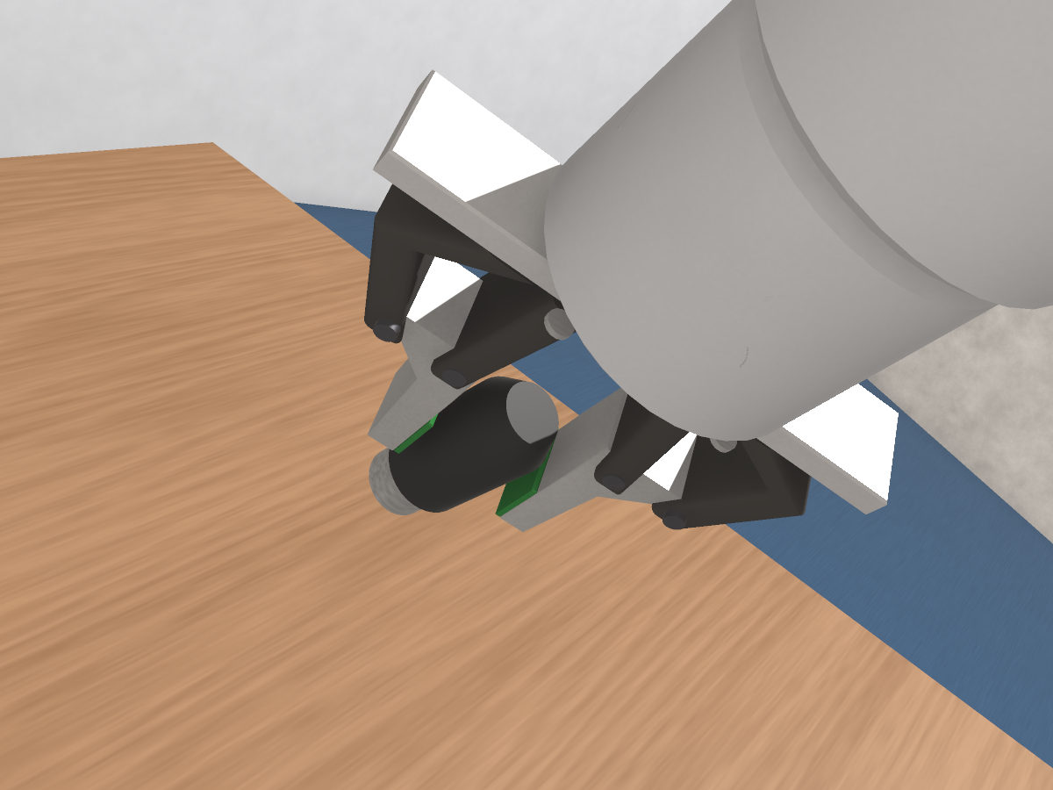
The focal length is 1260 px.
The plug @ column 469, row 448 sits 249 mm from the camera.
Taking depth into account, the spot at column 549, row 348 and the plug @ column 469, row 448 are 2188 mm apart.
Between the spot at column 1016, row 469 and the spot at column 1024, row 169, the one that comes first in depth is the spot at column 1024, row 169.
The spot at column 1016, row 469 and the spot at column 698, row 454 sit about 2690 mm from each other.
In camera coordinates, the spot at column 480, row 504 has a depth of 462 mm.
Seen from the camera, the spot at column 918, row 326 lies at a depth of 169 mm.
